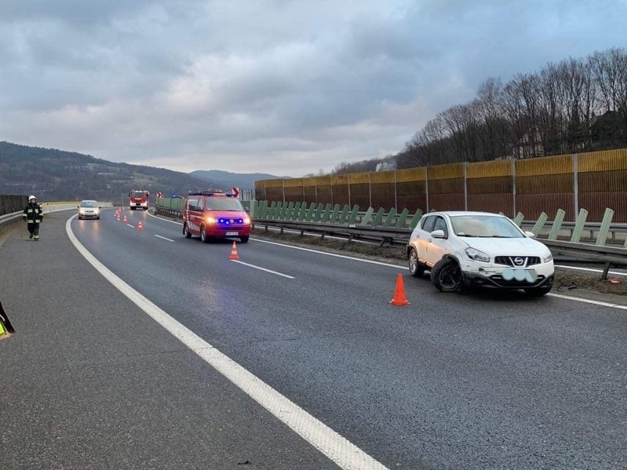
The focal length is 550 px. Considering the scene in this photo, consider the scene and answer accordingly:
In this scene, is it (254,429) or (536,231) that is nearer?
(254,429)

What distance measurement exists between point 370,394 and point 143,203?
222ft

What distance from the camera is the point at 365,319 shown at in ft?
25.5

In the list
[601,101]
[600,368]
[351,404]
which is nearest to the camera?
[351,404]

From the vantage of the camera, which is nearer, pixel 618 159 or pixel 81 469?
pixel 81 469

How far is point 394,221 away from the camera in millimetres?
27797

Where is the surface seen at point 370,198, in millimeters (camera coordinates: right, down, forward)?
(3683, -2376, 35281)

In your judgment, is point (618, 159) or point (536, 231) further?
point (618, 159)

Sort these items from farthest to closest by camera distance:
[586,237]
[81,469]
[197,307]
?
[586,237] → [197,307] → [81,469]

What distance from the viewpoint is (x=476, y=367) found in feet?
17.9

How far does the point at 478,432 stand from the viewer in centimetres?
391

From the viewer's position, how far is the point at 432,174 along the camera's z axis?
1153 inches

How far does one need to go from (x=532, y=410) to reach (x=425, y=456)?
1264 millimetres

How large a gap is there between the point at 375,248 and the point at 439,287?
7.66 metres

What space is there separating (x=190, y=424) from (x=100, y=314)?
15.0ft

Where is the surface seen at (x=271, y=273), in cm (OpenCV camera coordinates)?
(-99, 90, 1279)

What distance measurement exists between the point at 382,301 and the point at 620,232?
13522mm

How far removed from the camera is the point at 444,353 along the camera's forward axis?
598cm

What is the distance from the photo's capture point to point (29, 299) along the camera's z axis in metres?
9.30

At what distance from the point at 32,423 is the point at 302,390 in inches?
84.1

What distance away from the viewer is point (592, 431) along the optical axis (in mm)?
3928

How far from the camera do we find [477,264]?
9.17 meters

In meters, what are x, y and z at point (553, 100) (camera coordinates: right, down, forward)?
(32.19, -18.04, 73.19)
